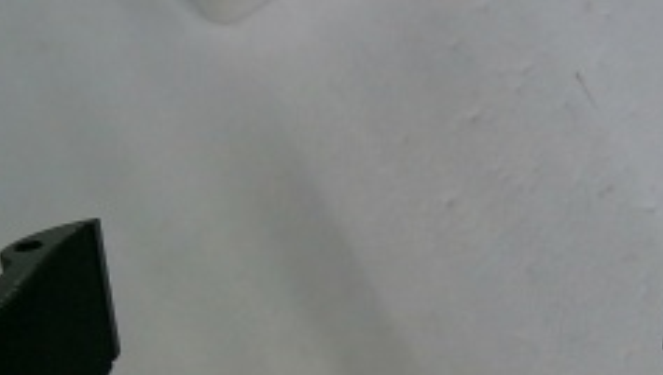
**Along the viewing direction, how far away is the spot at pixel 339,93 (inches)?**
8.9 inches

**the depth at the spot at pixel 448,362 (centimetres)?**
22.1 centimetres

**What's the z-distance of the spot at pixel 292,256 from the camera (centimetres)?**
22.1 centimetres

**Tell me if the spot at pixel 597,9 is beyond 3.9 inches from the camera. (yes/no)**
yes

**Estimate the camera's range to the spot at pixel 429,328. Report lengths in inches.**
8.7 inches

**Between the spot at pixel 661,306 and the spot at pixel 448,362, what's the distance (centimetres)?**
8.5 centimetres

